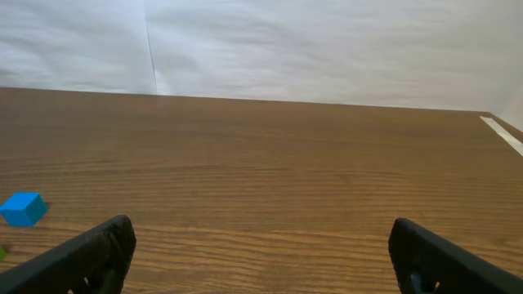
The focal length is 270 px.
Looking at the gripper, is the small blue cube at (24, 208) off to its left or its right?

Left.

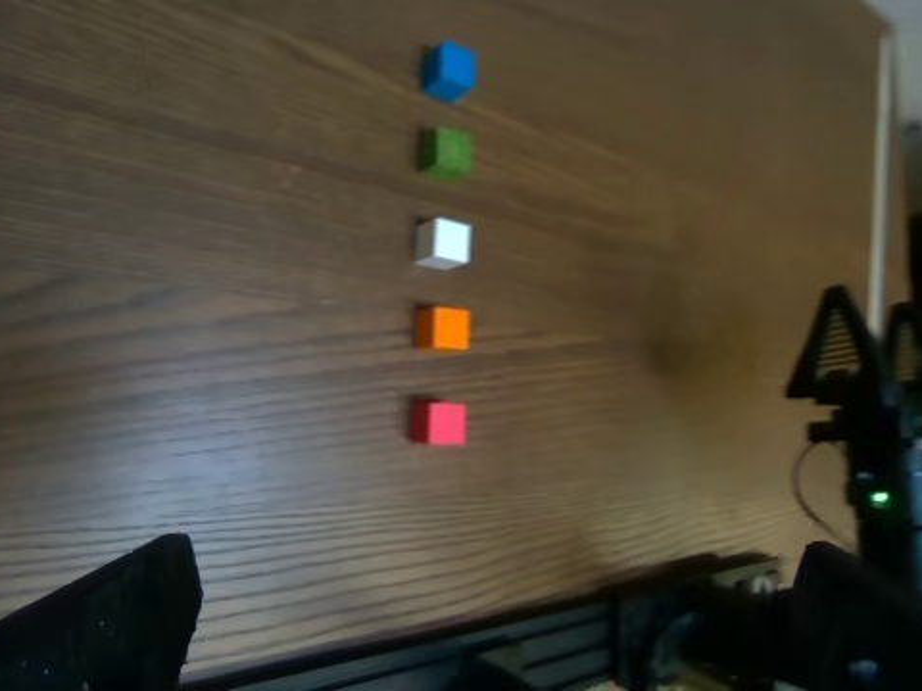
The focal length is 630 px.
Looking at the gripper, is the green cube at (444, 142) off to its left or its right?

Left.

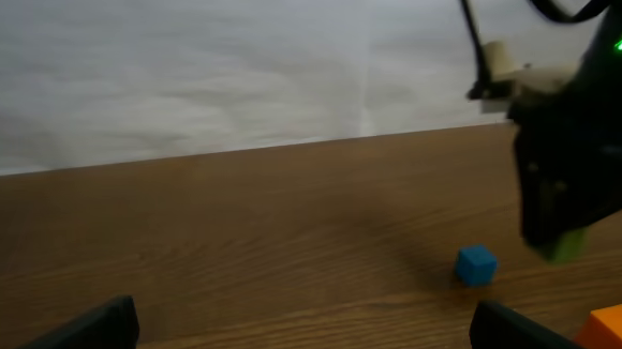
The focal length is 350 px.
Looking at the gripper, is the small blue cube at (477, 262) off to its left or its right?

Right.

